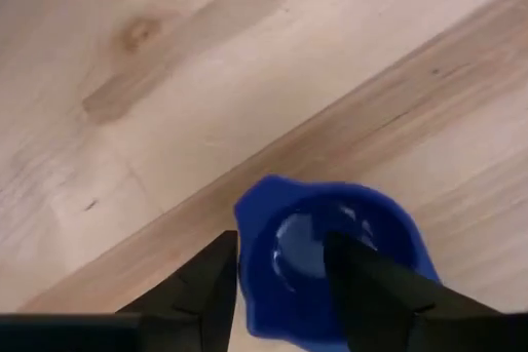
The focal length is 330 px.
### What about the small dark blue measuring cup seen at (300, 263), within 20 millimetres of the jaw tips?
yes

